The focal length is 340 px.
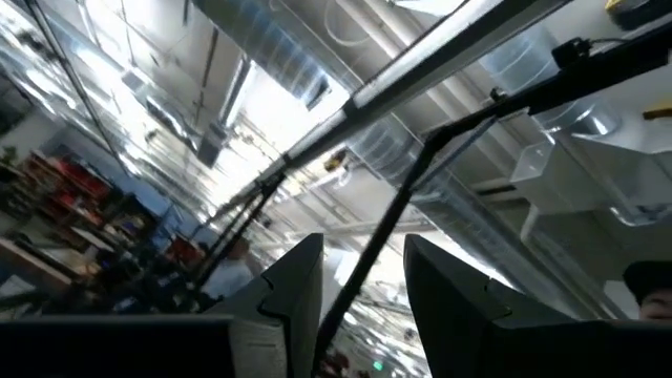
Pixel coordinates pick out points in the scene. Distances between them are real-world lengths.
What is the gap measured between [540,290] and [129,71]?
478.3 cm

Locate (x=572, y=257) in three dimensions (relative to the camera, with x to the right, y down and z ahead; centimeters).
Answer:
(159.5, 44.9, 229.1)

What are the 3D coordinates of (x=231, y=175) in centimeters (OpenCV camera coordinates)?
(-137.8, -20.5, 439.7)

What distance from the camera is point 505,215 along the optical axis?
8.947 feet

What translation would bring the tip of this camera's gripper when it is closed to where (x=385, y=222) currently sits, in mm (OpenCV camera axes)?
(115, 60, 782)

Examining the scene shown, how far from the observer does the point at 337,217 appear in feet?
13.953

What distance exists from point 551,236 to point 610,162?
87.0cm

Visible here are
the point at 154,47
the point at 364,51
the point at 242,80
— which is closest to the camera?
the point at 364,51

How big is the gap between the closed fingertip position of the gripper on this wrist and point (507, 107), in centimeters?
79.5

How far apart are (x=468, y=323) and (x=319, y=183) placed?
3794 millimetres

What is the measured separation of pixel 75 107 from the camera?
178.21 inches

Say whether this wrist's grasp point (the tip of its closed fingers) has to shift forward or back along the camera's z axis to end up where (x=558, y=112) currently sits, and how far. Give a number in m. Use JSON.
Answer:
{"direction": "forward", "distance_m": 1.302}

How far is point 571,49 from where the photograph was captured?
2.088 feet

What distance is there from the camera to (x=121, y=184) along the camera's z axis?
4.921m

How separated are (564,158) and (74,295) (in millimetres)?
2321

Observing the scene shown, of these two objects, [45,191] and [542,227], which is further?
[45,191]

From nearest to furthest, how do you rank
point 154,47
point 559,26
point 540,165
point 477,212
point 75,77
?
point 559,26 < point 540,165 < point 477,212 < point 154,47 < point 75,77

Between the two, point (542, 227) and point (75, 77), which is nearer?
point (542, 227)

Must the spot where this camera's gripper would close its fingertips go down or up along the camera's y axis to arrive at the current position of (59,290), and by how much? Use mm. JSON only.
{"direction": "down", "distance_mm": 408}

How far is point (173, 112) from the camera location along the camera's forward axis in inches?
162.03

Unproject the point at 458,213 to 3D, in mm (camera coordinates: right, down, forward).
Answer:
(922, 168, 2607)

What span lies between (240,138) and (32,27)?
117.37 inches

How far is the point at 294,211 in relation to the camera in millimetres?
4664

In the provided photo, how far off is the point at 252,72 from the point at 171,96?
1700 mm

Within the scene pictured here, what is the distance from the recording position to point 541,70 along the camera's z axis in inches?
55.36

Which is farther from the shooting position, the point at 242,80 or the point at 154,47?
the point at 154,47

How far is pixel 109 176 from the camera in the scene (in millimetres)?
4884
